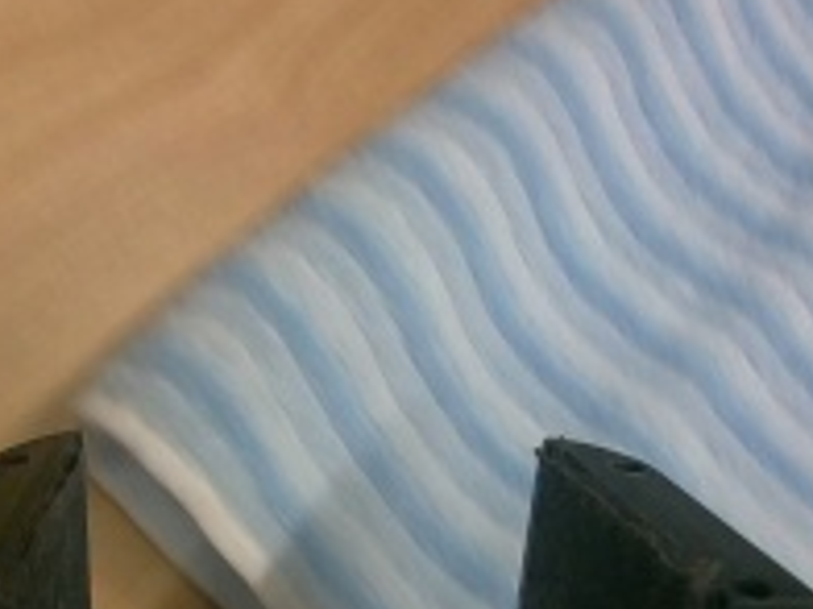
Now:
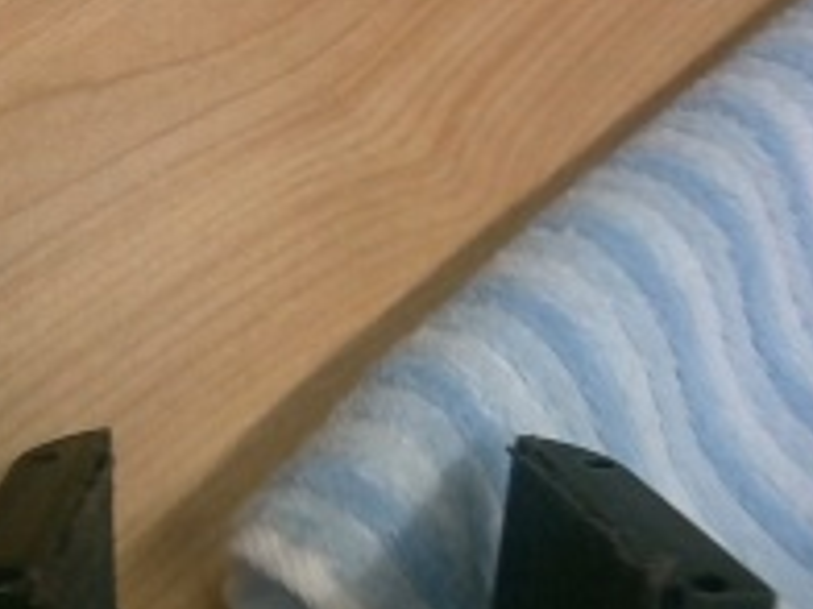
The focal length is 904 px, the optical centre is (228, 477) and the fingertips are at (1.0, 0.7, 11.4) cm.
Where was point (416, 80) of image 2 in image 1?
[267, 49]
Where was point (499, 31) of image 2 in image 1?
[341, 3]
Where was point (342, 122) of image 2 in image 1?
[201, 87]
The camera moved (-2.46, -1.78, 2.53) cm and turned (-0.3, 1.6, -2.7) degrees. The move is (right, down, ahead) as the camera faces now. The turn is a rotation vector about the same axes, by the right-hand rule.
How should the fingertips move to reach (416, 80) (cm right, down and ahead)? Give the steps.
In image 1: (267, 49)
Lens distortion: small
Without the rotation = (267, 49) rotated by (0.3, -1.6, 2.7) degrees = (262, 45)
Shift in x = 262 − 416 = -154 px
Pixels from centre = 262 − 228 = 34 px
Depth = (focal length × move right − pixels from centre × move ahead) / shift = (904 × (-2.46) − 34 × 2.53) / (-154) = (-2223.84 − 86.02) / (-154) = -2309.86 / (-154) = 15.0 cm
Right of the camera = (x − centre x) × depth / focal length = (416 − 228) × 15.0 / 904 = 3.1 cm
Down from the camera = (y − centre y) × depth / focal length = (80 − 477) × 15.0 / 904 = -6.6 cm
Offset = (right, down, depth) − fingertips = (3.1, -6.6, 15.0) − (1.0, 0.7, 11.4) = (2.1, -7.3, 3.6) cm
Would closing now pinch that exact spot? no
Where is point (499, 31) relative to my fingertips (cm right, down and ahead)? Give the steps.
In image 1: (341, 3)
Lens distortion: small
Without the rotation = (341, 3) rotated by (0.3, -1.6, 2.7) degrees = (338, 4)
Shift in x = 338 − 499 = -161 px
Pixels from centre = 338 − 228 = 110 px
Depth = (focal length × move right − pixels from centre × move ahead) / shift = (904 × (-2.46) − 110 × 2.53) / (-161) = (-2223.84 − 278.3) / (-161) = -2502.14 / (-161) = 15.5 cm
Right of the camera = (x − centre x) × depth / focal length = (499 − 228) × 15.5 / 904 = 4.6 cm
Down from the camera = (y − centre y) × depth / focal length = (31 − 477) × 15.5 / 904 = -7.6 cm
Offset = (right, down, depth) − fingertips = (4.6, -7.6, 15.5) − (1.0, 0.7, 11.4) = (3.6, -8.3, 4.1) cm
Would closing now pinch that exact spot? no
